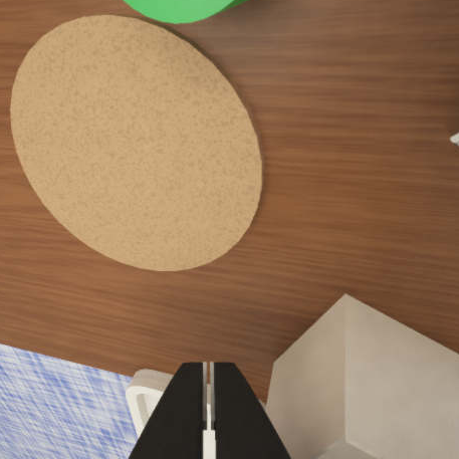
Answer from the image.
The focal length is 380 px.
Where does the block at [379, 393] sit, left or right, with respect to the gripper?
My answer: right.

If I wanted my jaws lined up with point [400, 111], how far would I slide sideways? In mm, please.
For point [400, 111]: 48 millimetres to the right.

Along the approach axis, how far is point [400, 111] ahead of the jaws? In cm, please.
Close to 1.4 centimetres.

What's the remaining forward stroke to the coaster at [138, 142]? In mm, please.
33 millimetres or so.

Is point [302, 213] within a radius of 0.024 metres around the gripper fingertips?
No

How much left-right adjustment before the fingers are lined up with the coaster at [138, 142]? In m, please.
Something like 0.023 metres to the left.

